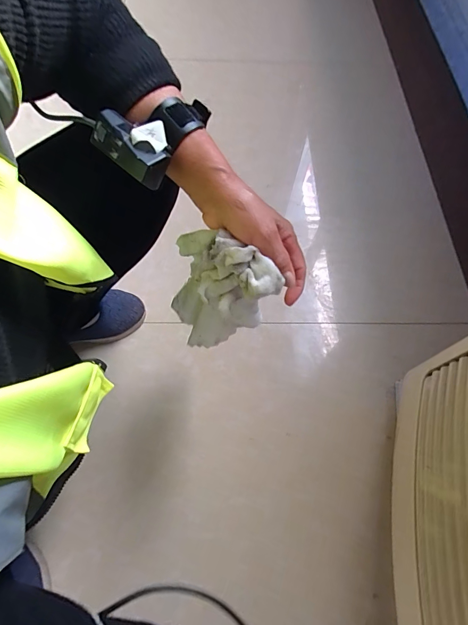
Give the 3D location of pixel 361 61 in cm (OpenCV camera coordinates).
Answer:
(40.6, -79.9, 114.6)

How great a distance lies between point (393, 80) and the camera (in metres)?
1.098

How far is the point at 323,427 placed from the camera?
60.7 cm

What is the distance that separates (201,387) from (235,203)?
1.278 feet

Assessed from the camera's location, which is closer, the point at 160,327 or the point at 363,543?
the point at 363,543

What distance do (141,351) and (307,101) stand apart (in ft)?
3.160

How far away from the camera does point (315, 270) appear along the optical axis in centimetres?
74.7

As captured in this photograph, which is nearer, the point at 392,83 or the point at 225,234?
the point at 225,234

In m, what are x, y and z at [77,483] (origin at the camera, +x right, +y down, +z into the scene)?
(-0.234, 0.255, 0.539)

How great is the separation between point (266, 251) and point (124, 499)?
1.477 feet

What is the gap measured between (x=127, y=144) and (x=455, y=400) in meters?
0.475

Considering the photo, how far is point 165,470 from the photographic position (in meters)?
0.568

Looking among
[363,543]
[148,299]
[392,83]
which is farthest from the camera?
[392,83]

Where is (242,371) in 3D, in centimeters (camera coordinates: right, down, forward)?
(1.6, 10.6, 64.6)

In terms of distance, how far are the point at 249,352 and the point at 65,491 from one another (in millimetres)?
361

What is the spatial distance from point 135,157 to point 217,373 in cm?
42.4

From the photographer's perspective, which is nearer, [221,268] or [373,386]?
[221,268]

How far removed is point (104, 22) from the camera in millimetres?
306

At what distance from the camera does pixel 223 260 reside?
12.95 inches

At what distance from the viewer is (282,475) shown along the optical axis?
57.1 cm

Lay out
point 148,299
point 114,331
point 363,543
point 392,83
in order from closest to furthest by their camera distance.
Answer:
point 363,543 < point 114,331 < point 148,299 < point 392,83

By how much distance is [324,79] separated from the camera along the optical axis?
1199 mm

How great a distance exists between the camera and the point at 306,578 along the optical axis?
522mm
